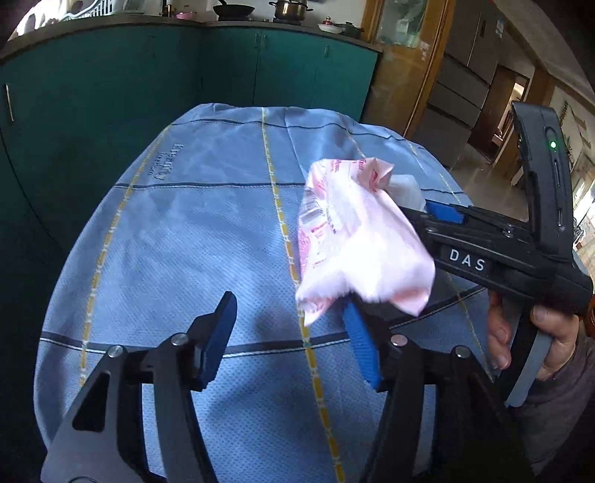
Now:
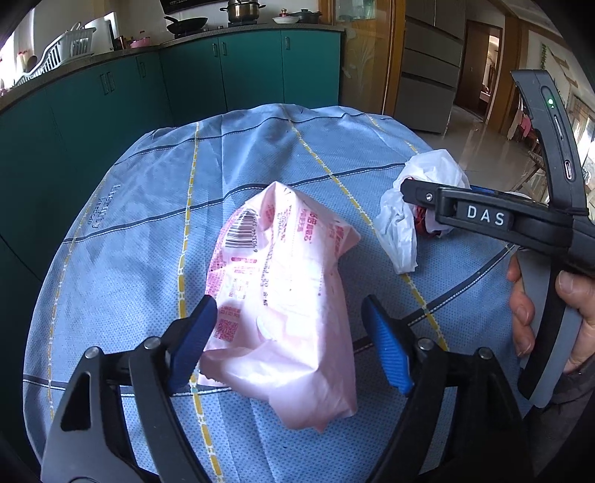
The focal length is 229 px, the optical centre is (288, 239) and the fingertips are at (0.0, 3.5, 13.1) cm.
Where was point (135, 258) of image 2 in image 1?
[224, 217]
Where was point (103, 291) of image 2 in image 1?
[184, 244]
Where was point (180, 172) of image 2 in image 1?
[254, 149]
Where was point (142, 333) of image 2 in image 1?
[251, 289]
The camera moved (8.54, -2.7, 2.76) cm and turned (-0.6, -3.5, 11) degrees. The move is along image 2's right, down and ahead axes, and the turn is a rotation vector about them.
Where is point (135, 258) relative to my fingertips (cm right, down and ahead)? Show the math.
Same point in image 1: (224, 217)
Lens distortion: too large to triangulate
Depth by eye ≈ 16.5 cm
Right of the camera ≈ -13.1 cm
Down from the camera ≈ 1.6 cm
Offset = (right, down, depth) - fingertips = (-13.1, 1.6, 16.5) - (0.0, 3.5, 13.1) = (-13.1, -1.9, 3.4) cm
Between the fingers? no
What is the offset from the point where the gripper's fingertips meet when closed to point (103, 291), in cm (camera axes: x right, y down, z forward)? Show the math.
Same point in image 1: (184, 244)
Lens distortion: too large to triangulate
Depth by eye ≈ 14.1 cm
Right of the camera ≈ -15.4 cm
Down from the camera ≈ 4.4 cm
Offset = (right, down, depth) - fingertips = (-15.4, 4.4, 14.1) - (0.0, 3.5, 13.1) = (-15.4, 0.9, 1.0) cm
Between the fingers? no
